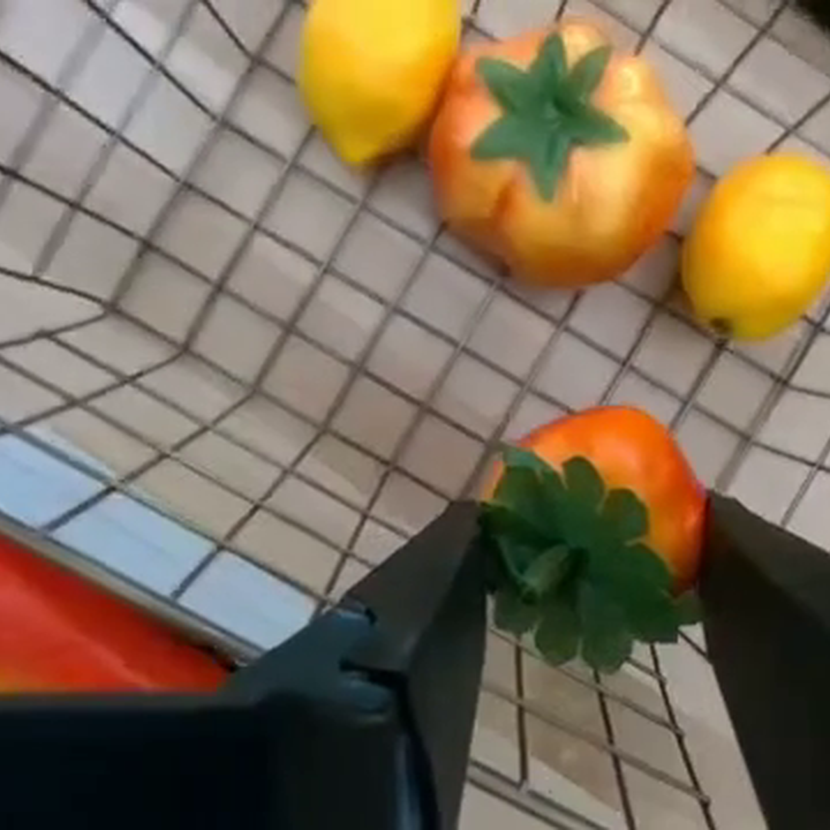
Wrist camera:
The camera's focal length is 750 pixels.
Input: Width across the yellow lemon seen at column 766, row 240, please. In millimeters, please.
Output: 45
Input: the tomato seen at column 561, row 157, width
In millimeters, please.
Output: 80
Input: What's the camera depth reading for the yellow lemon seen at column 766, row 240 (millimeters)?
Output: 233
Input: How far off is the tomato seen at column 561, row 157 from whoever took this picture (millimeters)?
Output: 211
